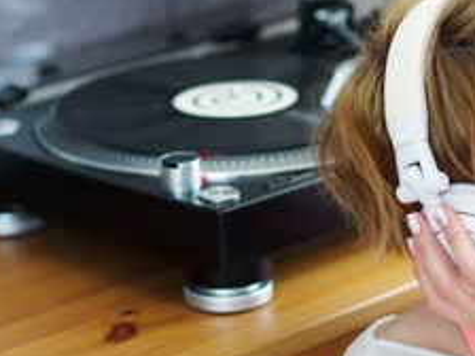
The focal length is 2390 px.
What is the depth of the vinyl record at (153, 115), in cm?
179.3
